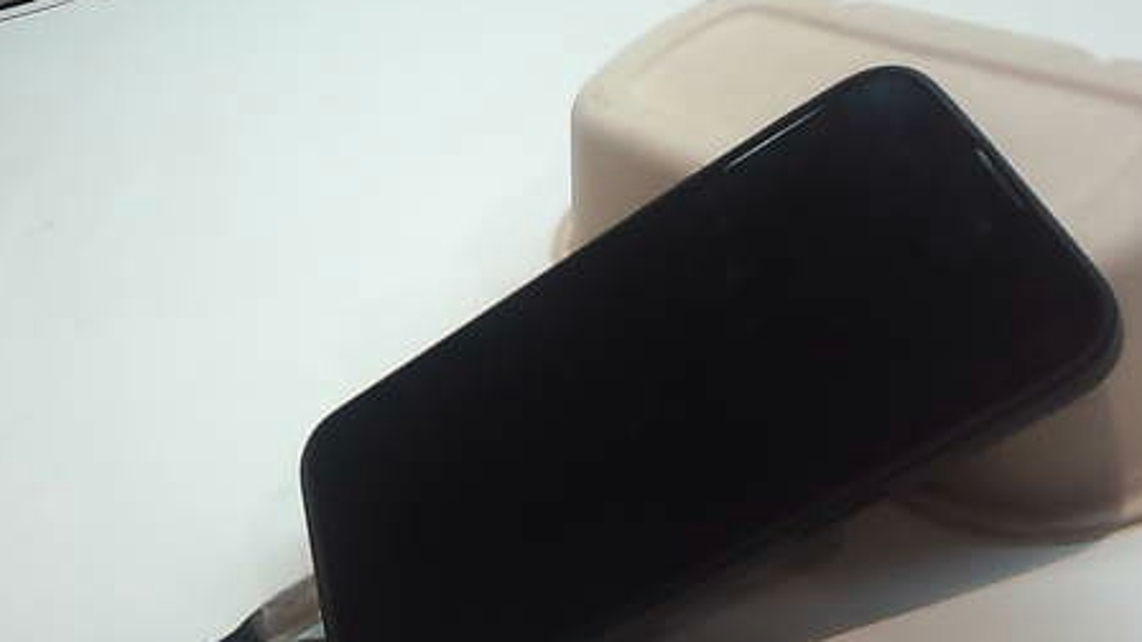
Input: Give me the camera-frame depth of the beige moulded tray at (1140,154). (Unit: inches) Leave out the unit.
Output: 9.1
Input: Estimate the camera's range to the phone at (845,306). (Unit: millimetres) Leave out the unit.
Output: 217
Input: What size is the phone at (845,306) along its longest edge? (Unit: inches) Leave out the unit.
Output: 6.5
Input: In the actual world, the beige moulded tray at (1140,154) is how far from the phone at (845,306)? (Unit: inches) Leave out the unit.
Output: 2.8
